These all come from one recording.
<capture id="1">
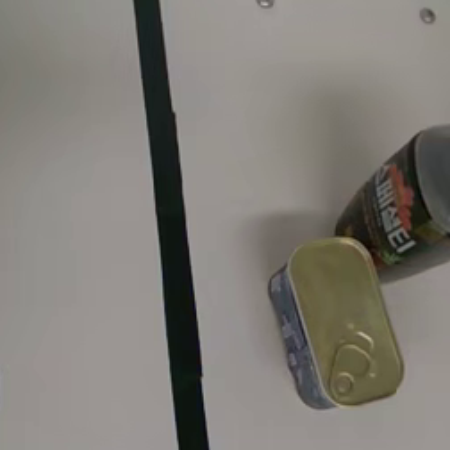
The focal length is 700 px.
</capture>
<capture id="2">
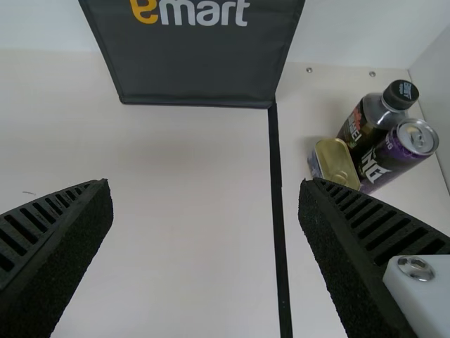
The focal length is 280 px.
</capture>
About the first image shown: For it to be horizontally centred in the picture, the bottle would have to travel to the left.
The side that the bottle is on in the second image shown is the right.
